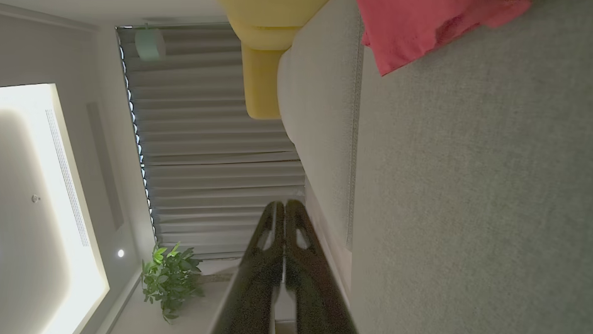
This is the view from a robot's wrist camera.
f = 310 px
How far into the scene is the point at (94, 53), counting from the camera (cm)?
317.3
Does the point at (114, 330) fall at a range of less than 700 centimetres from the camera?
Yes
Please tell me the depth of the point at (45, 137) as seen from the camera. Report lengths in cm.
255.0
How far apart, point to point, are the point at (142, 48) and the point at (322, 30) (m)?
2.688
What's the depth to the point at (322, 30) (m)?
0.710
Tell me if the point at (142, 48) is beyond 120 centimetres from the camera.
Yes
